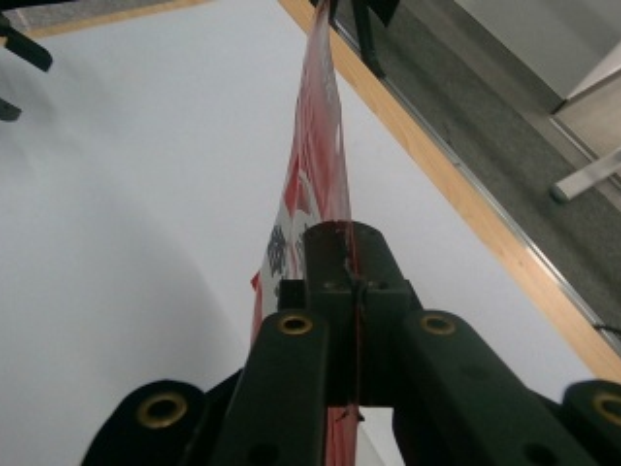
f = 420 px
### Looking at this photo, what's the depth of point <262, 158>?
Approximately 46.7 centimetres

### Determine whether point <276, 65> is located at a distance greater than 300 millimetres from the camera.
Yes

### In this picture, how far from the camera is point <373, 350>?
Approximately 8.0 centimetres

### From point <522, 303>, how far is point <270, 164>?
Approximately 31.0 centimetres

